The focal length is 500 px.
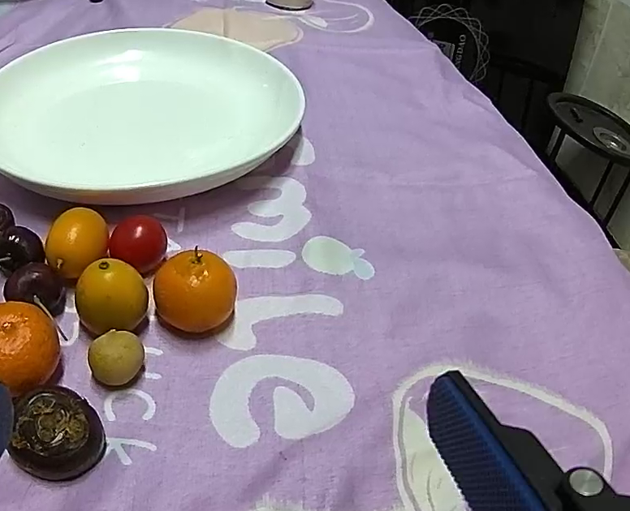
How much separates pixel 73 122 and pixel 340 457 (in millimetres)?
308

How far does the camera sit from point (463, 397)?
4.01 inches

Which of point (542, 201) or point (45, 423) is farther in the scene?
point (542, 201)

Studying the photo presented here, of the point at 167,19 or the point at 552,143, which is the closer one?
the point at 167,19

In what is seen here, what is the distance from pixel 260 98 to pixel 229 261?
6.80 inches

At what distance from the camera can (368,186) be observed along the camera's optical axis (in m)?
0.345

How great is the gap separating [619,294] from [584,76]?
1.524m

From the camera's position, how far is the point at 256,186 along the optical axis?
12.94 inches

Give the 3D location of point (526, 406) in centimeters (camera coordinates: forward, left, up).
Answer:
(23.3, -11.1, -7.6)

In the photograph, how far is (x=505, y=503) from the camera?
7.8 centimetres

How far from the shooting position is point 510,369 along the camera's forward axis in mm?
249

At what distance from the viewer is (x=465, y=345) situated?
25.8 cm

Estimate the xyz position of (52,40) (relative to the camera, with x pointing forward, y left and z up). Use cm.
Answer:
(46.9, 28.8, 24.6)

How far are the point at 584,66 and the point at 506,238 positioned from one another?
5.057 feet

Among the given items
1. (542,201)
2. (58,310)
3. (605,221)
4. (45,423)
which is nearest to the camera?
(45,423)

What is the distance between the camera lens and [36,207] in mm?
281

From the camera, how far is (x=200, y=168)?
1.068ft

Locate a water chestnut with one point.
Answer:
[57,433]
